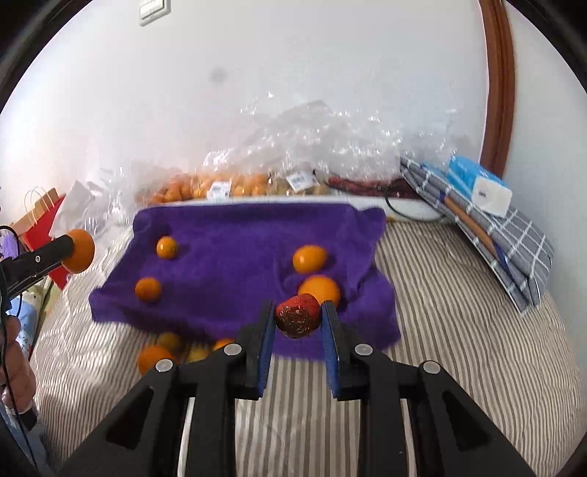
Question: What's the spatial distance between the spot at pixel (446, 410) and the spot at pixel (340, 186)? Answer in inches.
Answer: 15.8 in

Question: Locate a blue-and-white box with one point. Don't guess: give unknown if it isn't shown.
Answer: (480, 186)

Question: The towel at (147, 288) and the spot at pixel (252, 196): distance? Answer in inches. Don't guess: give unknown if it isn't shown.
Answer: 9.3 in

